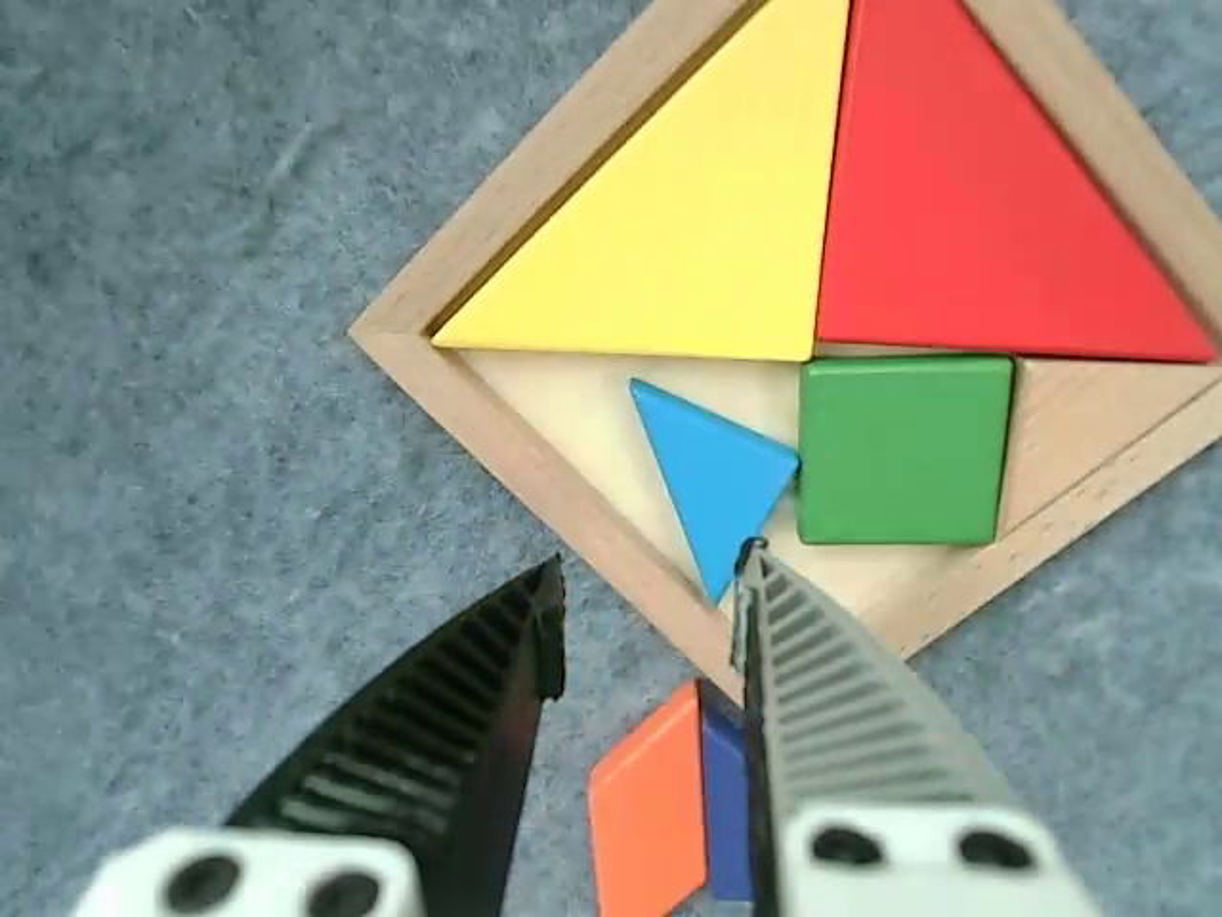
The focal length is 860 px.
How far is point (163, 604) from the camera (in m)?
0.190
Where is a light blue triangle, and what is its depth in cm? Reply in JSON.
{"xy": [711, 469], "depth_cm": 16.1}
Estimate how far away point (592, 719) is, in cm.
19.2
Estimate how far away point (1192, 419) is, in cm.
15.1
